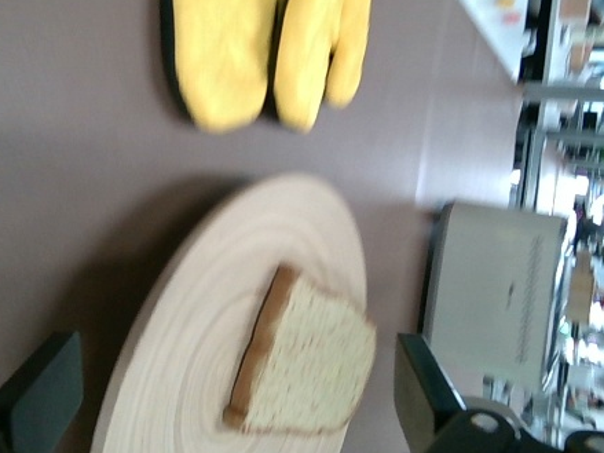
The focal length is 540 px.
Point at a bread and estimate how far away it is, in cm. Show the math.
Pixel: (308, 360)
Endpoints: (282, 431), (332, 294)
Span in the image = √((332 − 282)² + (431 − 294)²) = 146 px
True span ≈ 10.5 cm
Distance = focal length × true span / span in the image = 540 × 10.5 / 146 = 38.8 cm
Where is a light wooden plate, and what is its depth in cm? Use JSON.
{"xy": [161, 433], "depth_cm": 29.1}
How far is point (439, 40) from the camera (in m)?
0.729
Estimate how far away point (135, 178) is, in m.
0.288
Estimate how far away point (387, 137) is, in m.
0.597
